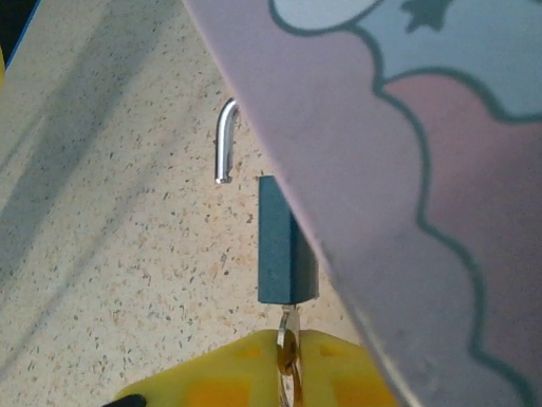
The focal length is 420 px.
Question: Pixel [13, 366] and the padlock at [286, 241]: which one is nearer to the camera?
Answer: padlock at [286, 241]

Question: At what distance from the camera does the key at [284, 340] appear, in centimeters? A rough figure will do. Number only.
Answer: 8

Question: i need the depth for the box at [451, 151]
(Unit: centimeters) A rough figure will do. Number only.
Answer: 4

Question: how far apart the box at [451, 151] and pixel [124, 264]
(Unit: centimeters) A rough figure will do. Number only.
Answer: 19

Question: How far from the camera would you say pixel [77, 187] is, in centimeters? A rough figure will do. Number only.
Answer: 27

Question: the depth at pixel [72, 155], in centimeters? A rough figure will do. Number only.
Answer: 29

